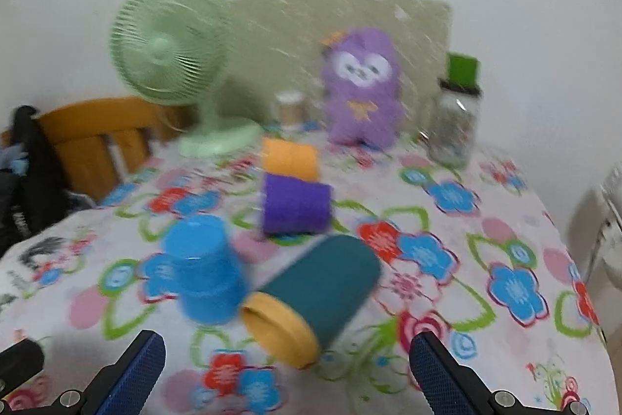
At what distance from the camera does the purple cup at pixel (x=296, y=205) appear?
293 millimeters
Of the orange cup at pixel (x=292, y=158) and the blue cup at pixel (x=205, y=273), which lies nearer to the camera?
the blue cup
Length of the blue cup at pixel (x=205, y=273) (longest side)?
91 millimeters
